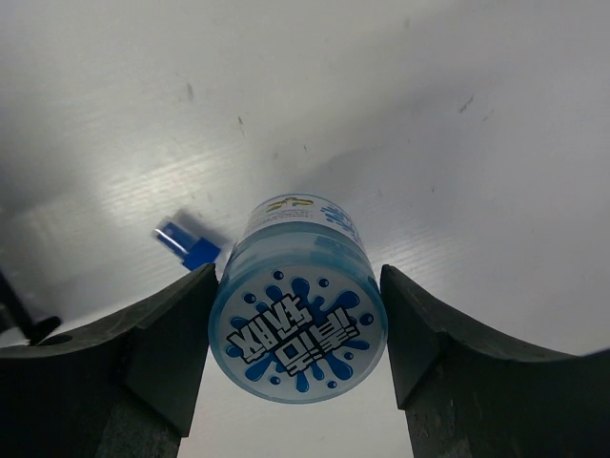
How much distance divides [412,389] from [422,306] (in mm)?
22

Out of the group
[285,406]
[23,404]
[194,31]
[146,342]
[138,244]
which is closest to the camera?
[23,404]

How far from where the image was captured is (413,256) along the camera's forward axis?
0.887 ft

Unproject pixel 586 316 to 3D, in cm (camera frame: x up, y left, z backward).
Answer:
(-7.2, -21.9, -29.6)

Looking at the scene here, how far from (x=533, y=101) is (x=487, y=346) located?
239mm

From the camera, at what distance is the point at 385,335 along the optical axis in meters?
0.13

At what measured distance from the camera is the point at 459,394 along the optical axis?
67 mm

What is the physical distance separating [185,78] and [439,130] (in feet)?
0.55

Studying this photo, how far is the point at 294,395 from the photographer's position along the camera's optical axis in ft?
0.44

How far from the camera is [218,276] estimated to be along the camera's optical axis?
0.852ft

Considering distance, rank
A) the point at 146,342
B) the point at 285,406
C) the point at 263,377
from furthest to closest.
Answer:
1. the point at 285,406
2. the point at 263,377
3. the point at 146,342

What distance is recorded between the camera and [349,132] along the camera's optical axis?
0.24 metres

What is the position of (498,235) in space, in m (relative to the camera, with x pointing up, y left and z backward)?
(-0.007, -0.136, -0.272)

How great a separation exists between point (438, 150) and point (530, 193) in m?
0.08

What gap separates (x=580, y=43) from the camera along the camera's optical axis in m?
0.24

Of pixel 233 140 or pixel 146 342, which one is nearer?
pixel 146 342

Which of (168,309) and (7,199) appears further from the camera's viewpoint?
(7,199)

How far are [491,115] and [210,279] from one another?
0.22 m

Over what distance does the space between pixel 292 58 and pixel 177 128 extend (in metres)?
0.08

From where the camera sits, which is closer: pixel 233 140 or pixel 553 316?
pixel 233 140

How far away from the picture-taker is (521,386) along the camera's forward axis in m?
0.05

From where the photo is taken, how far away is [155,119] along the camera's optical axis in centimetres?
23.3

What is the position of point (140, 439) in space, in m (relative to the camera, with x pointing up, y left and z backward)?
(-0.048, 0.039, -0.084)
